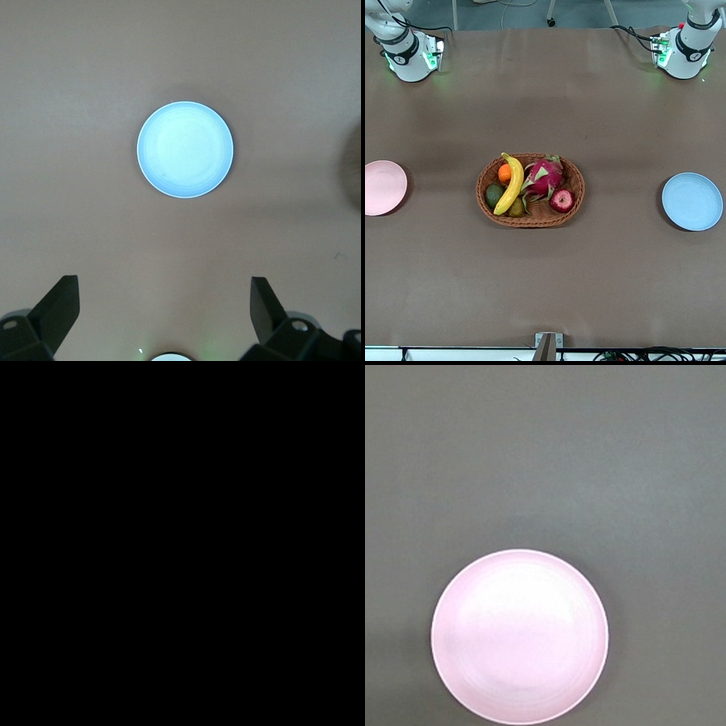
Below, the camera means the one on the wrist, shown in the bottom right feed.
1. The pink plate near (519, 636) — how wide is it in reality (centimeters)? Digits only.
19.6
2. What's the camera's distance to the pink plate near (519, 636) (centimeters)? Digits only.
59.0
